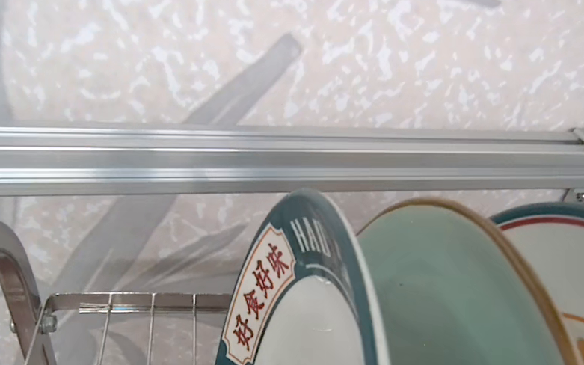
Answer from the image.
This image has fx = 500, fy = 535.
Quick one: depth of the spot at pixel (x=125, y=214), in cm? 35.8 centimetres
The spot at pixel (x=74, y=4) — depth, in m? 0.289 metres
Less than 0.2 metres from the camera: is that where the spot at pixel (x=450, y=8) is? nope
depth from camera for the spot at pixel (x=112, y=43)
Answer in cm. 30.3 centimetres
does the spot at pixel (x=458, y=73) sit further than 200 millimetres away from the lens yep
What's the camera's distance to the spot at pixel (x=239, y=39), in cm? 32.1 centimetres
